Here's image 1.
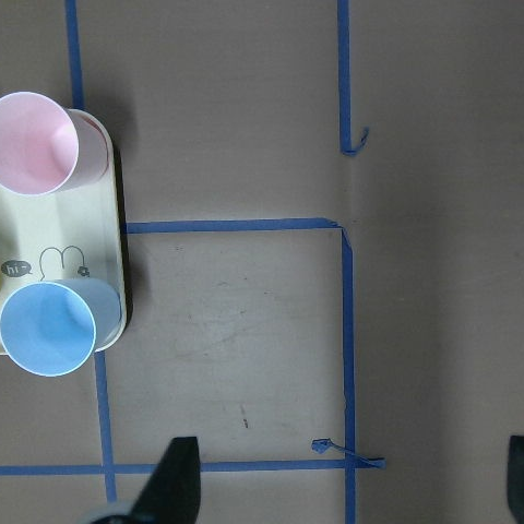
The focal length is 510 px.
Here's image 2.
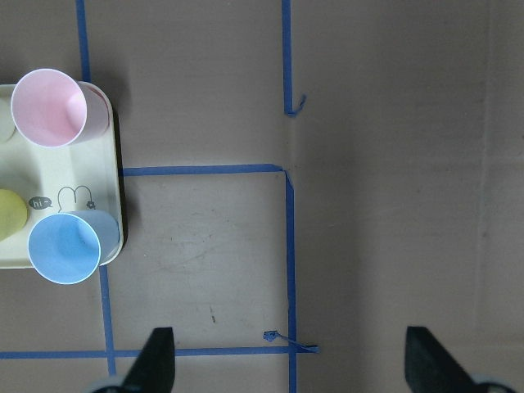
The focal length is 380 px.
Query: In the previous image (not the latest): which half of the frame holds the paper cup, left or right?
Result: left
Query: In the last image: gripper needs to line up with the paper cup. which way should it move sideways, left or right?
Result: left
